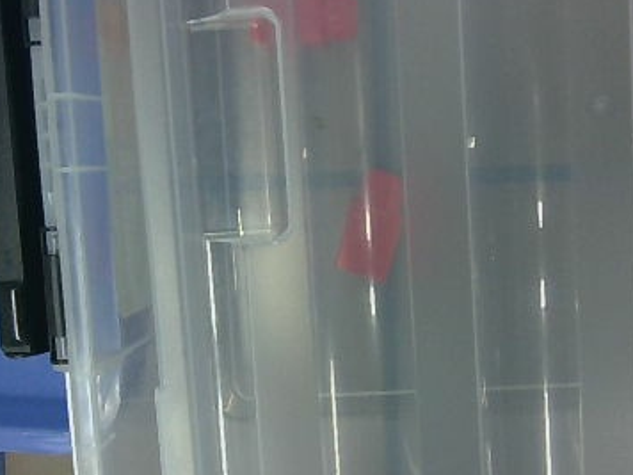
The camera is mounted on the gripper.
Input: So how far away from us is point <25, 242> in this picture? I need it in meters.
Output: Point <25, 242> is at a depth of 0.325 meters.
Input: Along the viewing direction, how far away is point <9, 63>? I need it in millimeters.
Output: From the lens, point <9, 63> is about 322 millimeters away.
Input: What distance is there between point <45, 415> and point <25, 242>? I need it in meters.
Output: The vector from point <45, 415> to point <25, 242> has a length of 0.181 meters.
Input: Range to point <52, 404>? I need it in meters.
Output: The estimated depth of point <52, 404> from the camera is 0.482 meters.
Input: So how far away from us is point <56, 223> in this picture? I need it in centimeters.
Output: Relative to the camera, point <56, 223> sits at a depth of 31.4 centimeters.
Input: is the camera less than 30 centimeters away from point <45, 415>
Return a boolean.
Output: False
